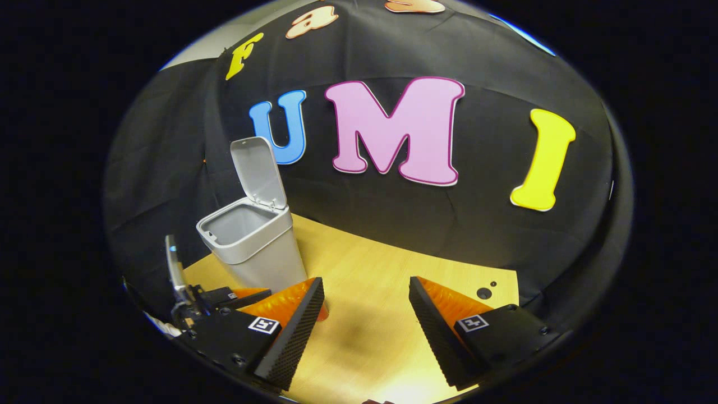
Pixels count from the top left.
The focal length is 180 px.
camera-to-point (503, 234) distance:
38.3 centimeters
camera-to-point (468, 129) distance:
29.5 centimeters
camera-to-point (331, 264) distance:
56.4 centimeters
